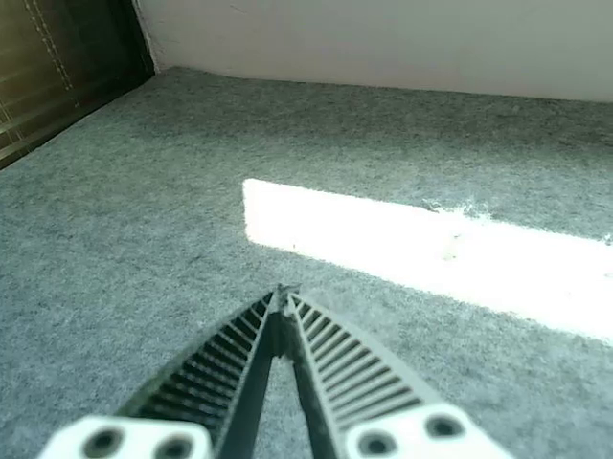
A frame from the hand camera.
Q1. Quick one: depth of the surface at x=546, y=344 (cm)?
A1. 21.5 cm

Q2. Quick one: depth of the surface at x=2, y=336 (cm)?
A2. 26.1 cm

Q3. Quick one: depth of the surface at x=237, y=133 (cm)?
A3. 41.6 cm

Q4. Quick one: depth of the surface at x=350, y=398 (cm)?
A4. 8.2 cm

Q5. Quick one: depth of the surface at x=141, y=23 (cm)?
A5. 53.6 cm

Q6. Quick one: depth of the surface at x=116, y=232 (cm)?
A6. 32.3 cm

